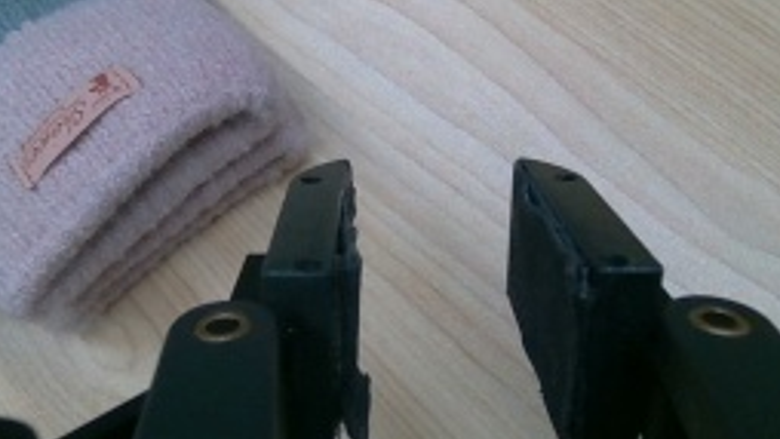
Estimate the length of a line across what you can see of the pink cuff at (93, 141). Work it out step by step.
Physical size: about 6.2 cm
Endpoints: (12, 33), (172, 247)
Size in pixels = sqrt((172 - 12)^2 + (247 - 33)^2) = 267 px
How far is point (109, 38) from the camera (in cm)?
15.1
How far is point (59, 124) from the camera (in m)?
0.14
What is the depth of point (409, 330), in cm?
16.1
